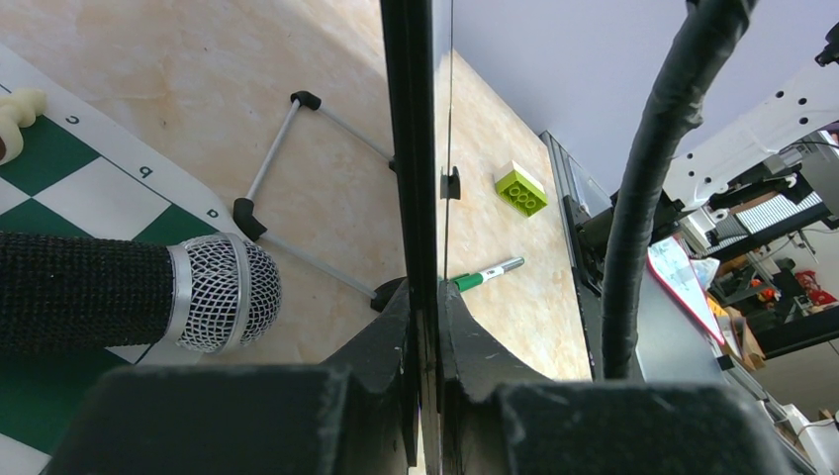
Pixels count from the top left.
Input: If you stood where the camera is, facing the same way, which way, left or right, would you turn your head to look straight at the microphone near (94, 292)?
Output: left
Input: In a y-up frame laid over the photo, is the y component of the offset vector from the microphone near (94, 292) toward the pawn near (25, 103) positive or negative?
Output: positive
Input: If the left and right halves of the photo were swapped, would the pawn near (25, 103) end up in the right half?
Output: yes
